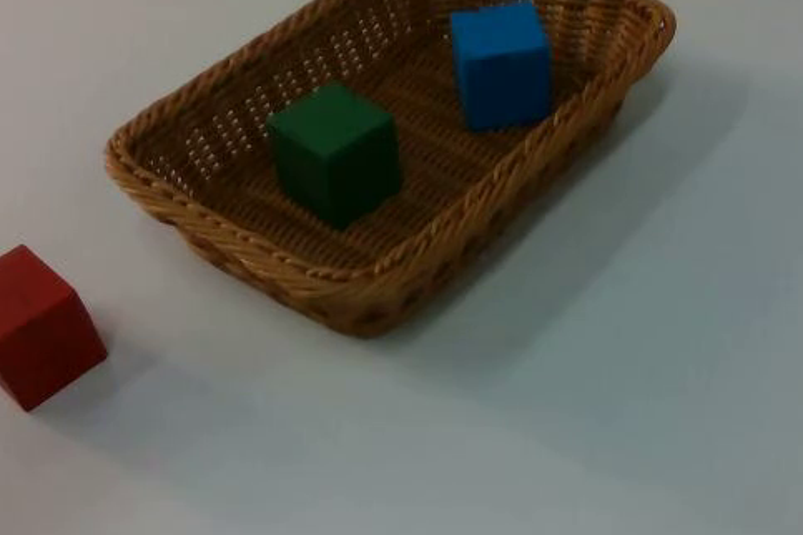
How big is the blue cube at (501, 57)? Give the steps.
Physical span ≈ 6.8 cm
Edge pixels: (494, 8), (513, 126)
Span in the image = √((513 − 494)² + (126 − 8)²) = 120 px
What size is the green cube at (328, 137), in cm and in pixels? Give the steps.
Physical span ≈ 6.8 cm
Edge pixels: (305, 98), (370, 210)
Span in the image = √((370 − 305)² + (210 − 98)²) = 129 px
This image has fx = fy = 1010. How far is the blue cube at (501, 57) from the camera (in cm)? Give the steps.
Distance = focal length × physical span / span in the image = 1010 × 6.8 / 120 = 57.2 cm
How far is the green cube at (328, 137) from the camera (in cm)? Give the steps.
Distance = focal length × physical span / span in the image = 1010 × 6.8 / 129 = 53.2 cm
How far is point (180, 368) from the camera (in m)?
0.510
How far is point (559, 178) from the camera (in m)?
0.587
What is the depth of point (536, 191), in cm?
56.0
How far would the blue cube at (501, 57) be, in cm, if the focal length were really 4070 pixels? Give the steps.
Distance = focal length × physical span / span in the image = 4070 × 6.8 / 120 = 230.6 cm
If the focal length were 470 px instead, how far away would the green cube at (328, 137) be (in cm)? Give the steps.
Distance = focal length × physical span / span in the image = 470 × 6.8 / 129 = 24.8 cm
